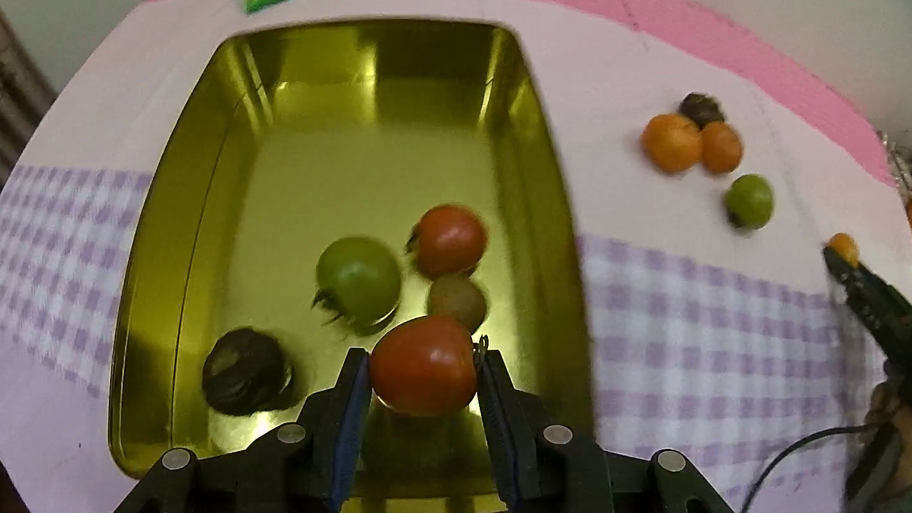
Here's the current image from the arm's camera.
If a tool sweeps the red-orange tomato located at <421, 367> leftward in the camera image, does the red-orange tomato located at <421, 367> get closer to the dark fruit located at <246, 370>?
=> yes
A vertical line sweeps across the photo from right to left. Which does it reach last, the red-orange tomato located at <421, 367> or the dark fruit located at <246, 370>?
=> the dark fruit
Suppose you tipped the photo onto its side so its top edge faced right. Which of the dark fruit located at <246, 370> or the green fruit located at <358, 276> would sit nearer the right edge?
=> the green fruit
